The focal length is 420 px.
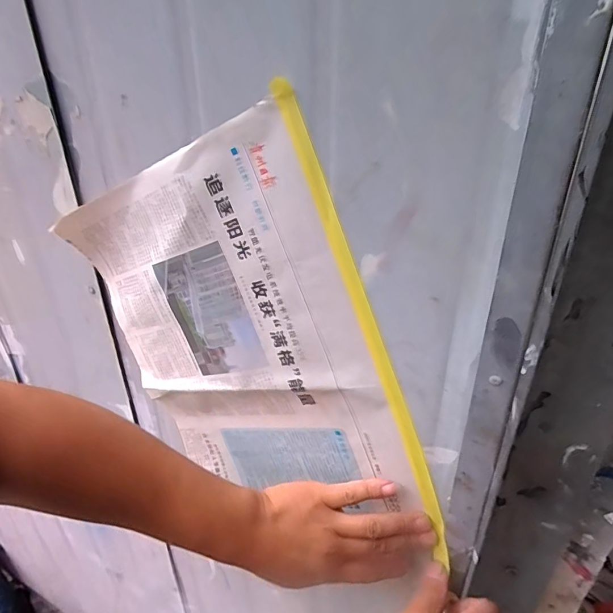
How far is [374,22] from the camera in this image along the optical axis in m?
0.232

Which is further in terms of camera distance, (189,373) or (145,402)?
(145,402)

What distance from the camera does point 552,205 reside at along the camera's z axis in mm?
228

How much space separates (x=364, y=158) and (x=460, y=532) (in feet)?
1.006

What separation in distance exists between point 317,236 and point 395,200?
0.211 ft

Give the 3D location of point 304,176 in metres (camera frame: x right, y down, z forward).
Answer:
(-0.001, -0.091, 0.296)

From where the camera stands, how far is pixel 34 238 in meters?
0.466

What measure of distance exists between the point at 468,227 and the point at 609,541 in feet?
1.565

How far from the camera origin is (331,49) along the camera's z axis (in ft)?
0.827

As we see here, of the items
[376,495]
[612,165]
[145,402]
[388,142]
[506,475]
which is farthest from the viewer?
[145,402]

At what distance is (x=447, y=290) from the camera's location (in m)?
0.276

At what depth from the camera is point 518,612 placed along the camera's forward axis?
50.8 cm

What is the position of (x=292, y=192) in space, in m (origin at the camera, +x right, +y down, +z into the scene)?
(-0.010, -0.082, 0.304)

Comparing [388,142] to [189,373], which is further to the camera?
[189,373]

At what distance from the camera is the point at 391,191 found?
0.878 ft

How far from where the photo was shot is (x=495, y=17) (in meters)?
0.209

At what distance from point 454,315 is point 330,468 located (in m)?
0.204

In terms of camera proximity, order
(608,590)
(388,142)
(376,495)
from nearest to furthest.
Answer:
(388,142), (376,495), (608,590)

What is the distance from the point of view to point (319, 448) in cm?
39.4

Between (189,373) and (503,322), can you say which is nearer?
(503,322)

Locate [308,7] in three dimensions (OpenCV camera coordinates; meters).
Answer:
(0.001, -0.176, 0.249)

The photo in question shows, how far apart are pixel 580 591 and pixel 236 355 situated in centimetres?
54.8

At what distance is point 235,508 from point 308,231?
23.0cm
